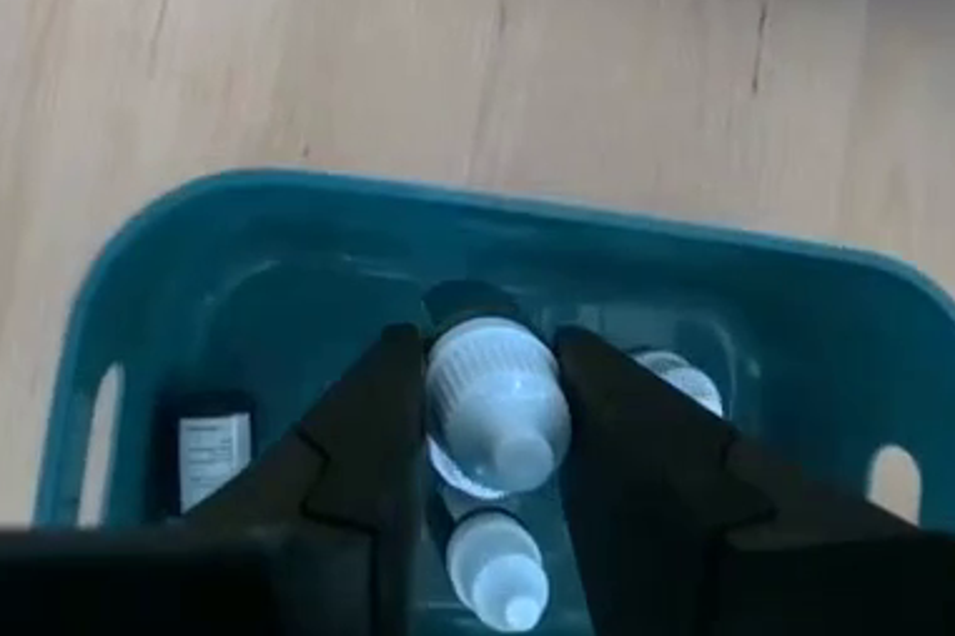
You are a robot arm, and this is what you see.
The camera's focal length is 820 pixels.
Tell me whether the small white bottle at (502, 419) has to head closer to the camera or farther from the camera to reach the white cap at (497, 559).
Farther

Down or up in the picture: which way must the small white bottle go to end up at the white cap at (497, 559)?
Down

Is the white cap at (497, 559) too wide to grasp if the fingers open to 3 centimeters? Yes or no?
No

